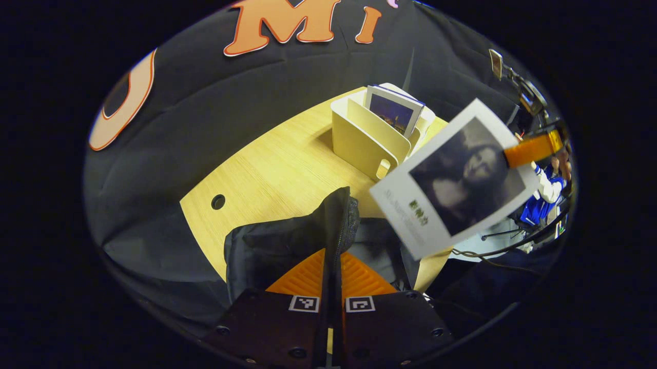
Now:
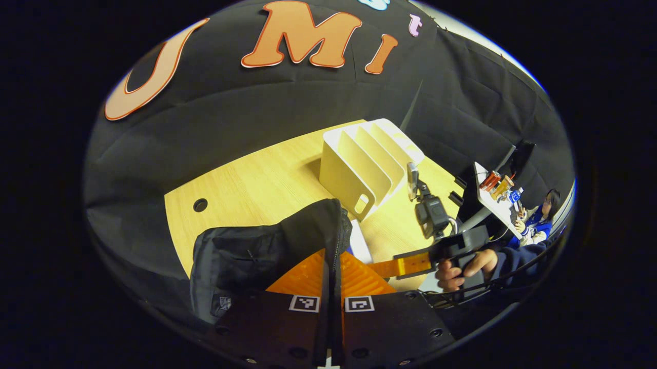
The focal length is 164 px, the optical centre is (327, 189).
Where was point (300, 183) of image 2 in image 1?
[315, 158]
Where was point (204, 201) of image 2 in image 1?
[221, 196]
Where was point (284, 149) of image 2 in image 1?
[290, 128]
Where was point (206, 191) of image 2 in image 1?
[221, 187]
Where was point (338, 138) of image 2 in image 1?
[346, 106]
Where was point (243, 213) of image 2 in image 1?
[264, 200]
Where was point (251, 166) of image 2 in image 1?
[260, 151]
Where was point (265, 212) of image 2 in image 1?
[285, 194]
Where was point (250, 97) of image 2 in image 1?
[242, 83]
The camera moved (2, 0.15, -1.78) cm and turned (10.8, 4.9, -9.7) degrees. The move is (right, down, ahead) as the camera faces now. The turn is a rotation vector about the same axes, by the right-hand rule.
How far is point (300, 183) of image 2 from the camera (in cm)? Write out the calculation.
Match in image 1: (315, 158)
Lens distortion: small
Corrected for the turn = (315, 158) rotated by (-10.8, -4.9, 9.7) degrees = (304, 186)
Disparity in x = 304 - 300 = 4 px, too small to triangulate
Estimated depth ≈ 53.3 cm
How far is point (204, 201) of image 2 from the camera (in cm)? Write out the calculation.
Match in image 1: (221, 196)
Lens distortion: too large to triangulate
Estimated depth ≈ 41.7 cm
